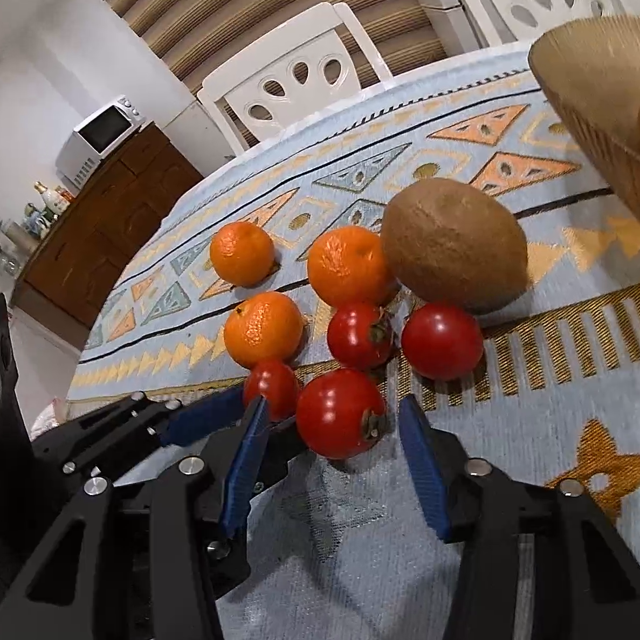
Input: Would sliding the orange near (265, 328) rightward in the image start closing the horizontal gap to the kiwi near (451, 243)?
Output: yes
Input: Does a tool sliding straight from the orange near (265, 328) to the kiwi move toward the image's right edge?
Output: yes
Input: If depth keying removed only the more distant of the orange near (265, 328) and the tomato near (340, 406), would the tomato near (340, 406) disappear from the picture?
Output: no
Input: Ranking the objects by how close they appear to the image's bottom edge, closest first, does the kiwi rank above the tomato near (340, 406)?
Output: no
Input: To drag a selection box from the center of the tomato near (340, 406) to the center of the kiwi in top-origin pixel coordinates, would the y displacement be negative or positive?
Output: negative
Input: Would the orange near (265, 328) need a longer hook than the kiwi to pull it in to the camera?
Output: yes
